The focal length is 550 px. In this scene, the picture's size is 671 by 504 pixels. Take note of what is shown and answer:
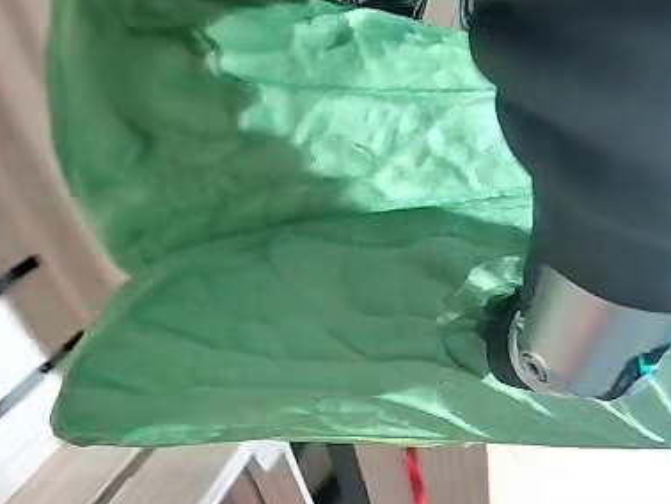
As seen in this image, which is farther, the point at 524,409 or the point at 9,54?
the point at 9,54

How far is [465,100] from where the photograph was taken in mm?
110

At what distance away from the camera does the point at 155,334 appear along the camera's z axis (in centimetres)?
11.2

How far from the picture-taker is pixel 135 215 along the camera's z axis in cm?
10.3

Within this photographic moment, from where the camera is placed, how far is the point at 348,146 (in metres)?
0.109

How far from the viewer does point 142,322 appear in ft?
0.365

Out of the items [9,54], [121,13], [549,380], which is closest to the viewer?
[121,13]

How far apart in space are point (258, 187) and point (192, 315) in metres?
0.029

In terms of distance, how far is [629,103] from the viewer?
5.3 centimetres

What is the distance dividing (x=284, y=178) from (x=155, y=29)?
35mm

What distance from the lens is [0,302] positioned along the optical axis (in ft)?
1.321

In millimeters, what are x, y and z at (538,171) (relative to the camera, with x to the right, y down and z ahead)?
(27, -11, 73)

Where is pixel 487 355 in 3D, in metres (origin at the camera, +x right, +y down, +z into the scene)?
(0.030, 0.020, 0.108)

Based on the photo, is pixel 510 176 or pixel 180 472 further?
pixel 180 472

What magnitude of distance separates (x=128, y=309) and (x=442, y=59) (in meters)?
0.080

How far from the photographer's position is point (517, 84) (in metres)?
0.062

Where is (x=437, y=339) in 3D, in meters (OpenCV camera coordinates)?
(0.021, 0.018, 0.113)

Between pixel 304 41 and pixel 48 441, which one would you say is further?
pixel 48 441

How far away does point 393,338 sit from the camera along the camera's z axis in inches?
4.48

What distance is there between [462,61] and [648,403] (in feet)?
0.291

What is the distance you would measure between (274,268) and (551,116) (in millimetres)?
63

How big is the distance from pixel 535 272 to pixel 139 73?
70 millimetres

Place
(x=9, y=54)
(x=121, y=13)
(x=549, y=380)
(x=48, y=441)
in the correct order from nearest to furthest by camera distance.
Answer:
(x=121, y=13) → (x=549, y=380) → (x=9, y=54) → (x=48, y=441)
